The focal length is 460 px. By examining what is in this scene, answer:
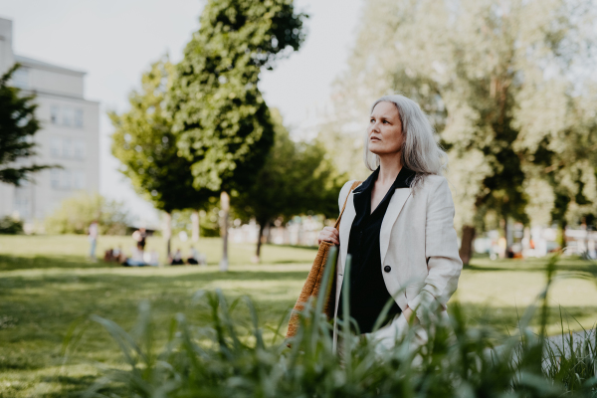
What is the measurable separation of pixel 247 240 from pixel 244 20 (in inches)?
2022

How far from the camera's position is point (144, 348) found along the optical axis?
1.35 m

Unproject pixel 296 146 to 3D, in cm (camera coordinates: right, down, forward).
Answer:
(-16, -326, 2894)

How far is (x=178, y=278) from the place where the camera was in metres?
14.2

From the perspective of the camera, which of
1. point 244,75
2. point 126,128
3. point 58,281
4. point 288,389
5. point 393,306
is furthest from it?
point 126,128

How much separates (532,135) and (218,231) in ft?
110

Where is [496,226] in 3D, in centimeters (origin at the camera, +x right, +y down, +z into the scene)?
(1801, 250, 4231)

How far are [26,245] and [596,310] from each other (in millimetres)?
22818

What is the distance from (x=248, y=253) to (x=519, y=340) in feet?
94.9

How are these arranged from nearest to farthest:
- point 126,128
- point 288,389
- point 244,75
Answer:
point 288,389
point 244,75
point 126,128

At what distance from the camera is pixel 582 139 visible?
17906mm

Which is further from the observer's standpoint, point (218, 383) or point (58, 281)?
point (58, 281)

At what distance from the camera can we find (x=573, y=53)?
1767cm

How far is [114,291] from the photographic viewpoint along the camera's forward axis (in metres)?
10.9

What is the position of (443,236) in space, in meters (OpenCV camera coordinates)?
(0.68, 0.18, 2.18)

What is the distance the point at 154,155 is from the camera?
66.8 ft

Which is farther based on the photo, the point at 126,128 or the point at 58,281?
the point at 126,128

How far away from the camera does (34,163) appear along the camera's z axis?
15.1 m

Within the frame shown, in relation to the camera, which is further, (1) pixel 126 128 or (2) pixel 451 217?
(1) pixel 126 128

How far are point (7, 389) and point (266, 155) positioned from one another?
14.2 metres

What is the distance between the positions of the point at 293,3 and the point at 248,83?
327cm

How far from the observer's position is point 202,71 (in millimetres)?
16672

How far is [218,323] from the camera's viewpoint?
1.27m
